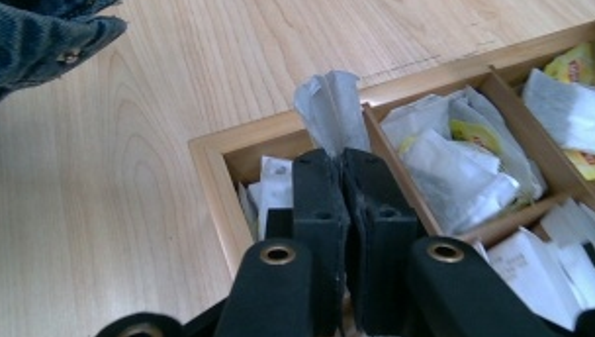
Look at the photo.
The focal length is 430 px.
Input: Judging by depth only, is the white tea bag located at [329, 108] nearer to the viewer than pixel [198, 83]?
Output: yes
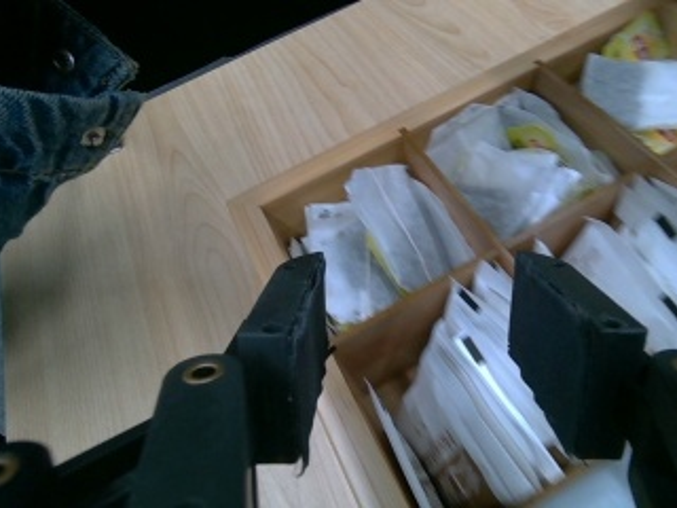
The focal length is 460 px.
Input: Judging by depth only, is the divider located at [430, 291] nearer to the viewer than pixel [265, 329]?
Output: no
